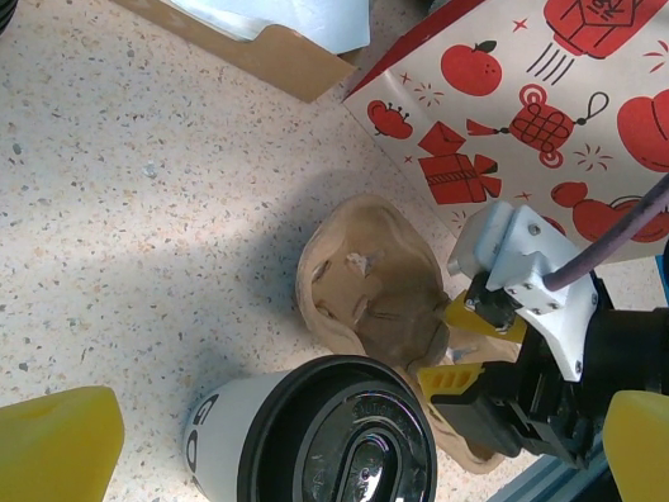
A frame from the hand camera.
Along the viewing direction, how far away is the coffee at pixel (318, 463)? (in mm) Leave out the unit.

176

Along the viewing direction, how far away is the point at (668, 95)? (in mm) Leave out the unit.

251

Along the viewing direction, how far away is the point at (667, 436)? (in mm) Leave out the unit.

74

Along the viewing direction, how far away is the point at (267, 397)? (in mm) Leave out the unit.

189

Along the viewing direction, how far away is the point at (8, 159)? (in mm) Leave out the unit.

244

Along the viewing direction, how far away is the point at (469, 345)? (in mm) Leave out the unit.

376

